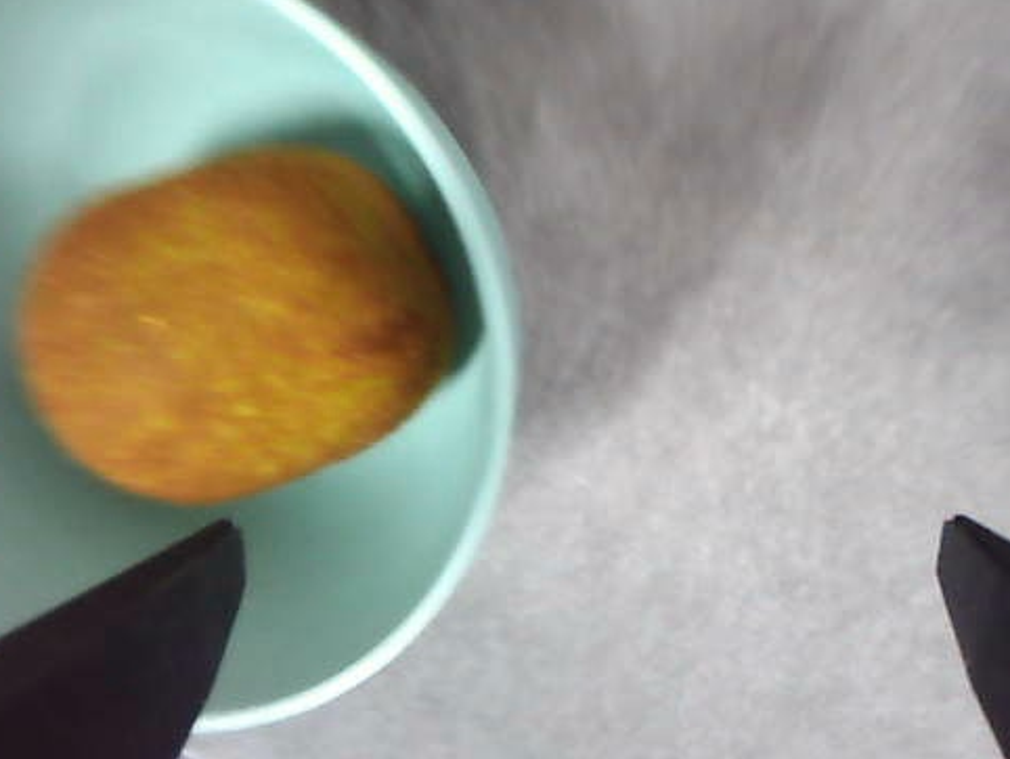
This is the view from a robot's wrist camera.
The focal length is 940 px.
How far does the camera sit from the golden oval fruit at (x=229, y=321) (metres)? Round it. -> 0.15 metres
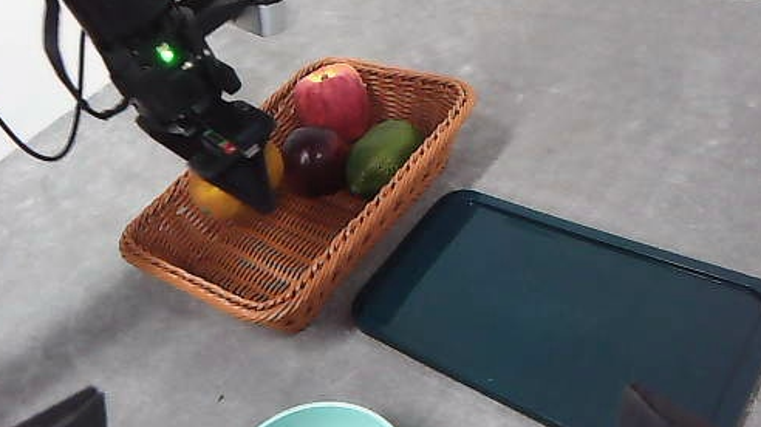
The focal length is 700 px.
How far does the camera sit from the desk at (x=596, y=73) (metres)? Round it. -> 0.68 metres
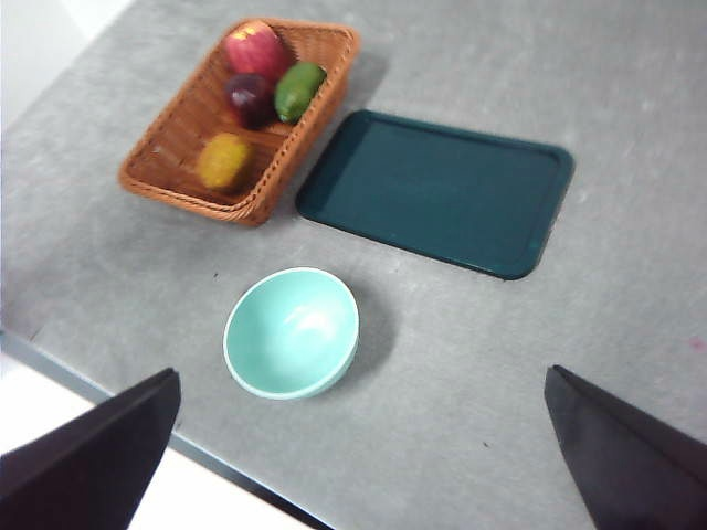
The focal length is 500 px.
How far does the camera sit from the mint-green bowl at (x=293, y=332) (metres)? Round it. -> 0.48 metres
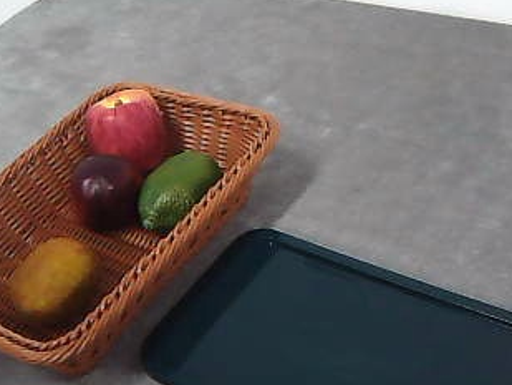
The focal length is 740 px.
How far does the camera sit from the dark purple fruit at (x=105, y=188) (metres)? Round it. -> 0.59 metres
